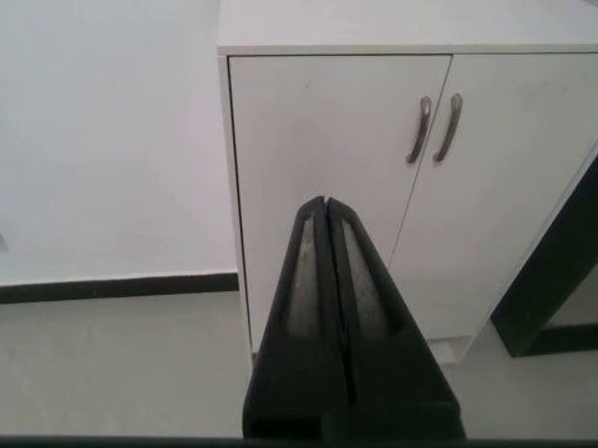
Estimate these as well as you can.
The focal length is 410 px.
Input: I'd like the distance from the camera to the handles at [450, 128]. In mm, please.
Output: approx. 556 mm
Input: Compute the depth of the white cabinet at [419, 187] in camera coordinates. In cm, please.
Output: approx. 63.2 cm
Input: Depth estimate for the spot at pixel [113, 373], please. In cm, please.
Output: approx. 102.9 cm
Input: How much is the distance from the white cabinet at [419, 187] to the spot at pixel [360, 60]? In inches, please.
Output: approx. 9.3 in
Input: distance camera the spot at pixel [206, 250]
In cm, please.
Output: approx. 109.7 cm
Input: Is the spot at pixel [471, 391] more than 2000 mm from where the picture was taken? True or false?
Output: false
